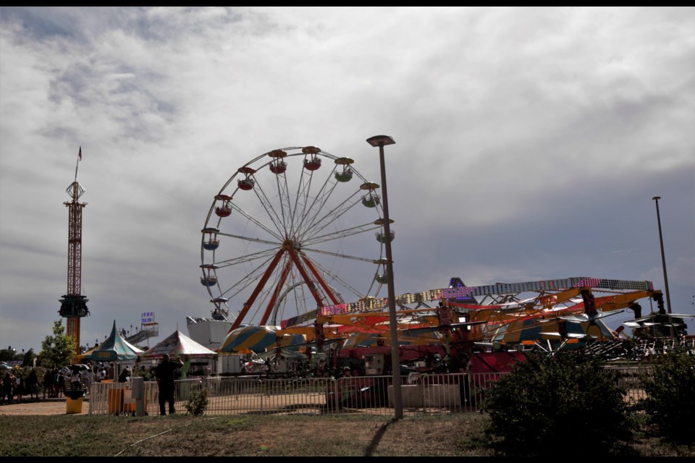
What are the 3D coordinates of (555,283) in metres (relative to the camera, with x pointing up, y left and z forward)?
(-1.51, -6.09, 18.56)

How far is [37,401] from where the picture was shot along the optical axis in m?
25.8

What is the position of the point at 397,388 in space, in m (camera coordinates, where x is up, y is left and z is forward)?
(-3.12, -0.99, 12.61)

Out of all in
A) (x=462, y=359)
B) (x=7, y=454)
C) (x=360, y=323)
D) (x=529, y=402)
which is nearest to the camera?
(x=529, y=402)

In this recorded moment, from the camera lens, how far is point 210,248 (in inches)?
1517

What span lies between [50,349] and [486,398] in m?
33.4

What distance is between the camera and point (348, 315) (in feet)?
72.9

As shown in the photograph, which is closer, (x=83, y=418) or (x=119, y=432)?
(x=119, y=432)

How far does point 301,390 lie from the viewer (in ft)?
50.8

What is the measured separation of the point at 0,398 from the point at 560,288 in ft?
71.7

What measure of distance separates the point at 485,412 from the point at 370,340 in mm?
21886

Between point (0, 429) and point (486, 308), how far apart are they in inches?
569

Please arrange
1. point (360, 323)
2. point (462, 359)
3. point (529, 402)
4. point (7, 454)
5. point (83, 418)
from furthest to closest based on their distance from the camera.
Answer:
point (360, 323) > point (462, 359) > point (83, 418) > point (7, 454) > point (529, 402)

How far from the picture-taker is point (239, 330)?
33125mm

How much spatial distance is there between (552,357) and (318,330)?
1511cm

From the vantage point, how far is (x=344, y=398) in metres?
16.1

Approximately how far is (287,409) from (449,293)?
6.48 m

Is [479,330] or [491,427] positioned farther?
[479,330]

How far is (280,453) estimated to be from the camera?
9875mm

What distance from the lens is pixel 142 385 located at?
15.5 meters

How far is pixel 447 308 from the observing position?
18.6m

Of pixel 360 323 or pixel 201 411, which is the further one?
pixel 360 323

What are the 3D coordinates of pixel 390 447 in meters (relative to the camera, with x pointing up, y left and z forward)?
(-3.41, -0.68, 10.02)
